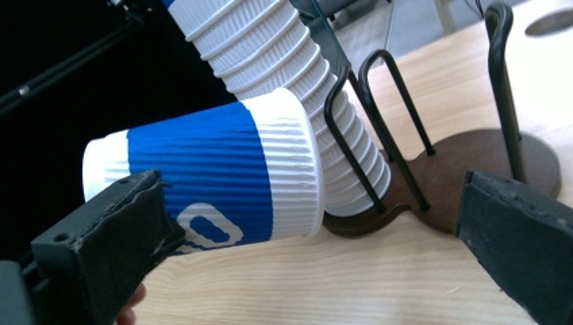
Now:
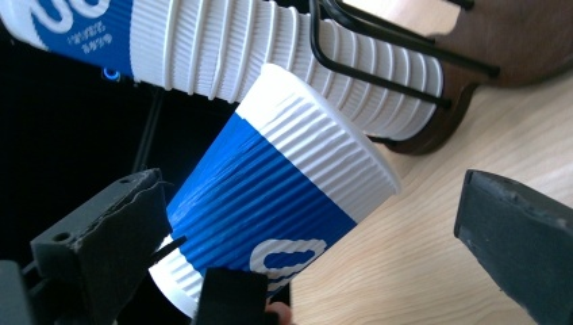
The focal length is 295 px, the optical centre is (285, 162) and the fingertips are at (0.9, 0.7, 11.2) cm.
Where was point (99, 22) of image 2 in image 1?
out of view
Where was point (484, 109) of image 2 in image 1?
[403, 228]
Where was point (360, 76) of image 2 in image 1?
[342, 145]
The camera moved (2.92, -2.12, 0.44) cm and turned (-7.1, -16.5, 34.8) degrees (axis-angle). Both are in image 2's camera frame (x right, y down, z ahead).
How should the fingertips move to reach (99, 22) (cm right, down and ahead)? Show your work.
Match in image 1: out of view, so can't triangulate
Depth by eye ≈ 16.7 cm
Right of the camera ≈ -10.7 cm
Down from the camera ≈ -8.0 cm
Offset = (right, down, depth) − fingertips = (-10.7, -8.0, 16.7) − (0.9, 0.7, 11.2) = (-11.6, -8.7, 5.5) cm
If I closed now, would that point be between the fingertips? no
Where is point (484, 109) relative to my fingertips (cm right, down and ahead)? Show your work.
Match in image 1: (403, 228)
Lens distortion: small
With the camera's turn undone = (403, 228) rotated by (7.1, 16.5, -34.8) degrees = (522, 80)
Shift in x = 522 − 484 = 38 px
Pixels from centre = 522 − 285 = 237 px
Depth = (focal length × move right − pixels from centre × move ahead) ÷ shift = (295 × 2.92 − 237 × 0.44) ÷ 38 = (861.4 − 104.28) ÷ 38 = 757.12 ÷ 38 = 19.9 cm
Right of the camera ≈ 13.6 cm
Down from the camera ≈ -3.6 cm
Offset = (right, down, depth) − fingertips = (13.6, -3.6, 19.9) − (0.9, 0.7, 11.2) = (12.7, -4.3, 8.7) cm
If I closed now, would that point be between the fingertips? no
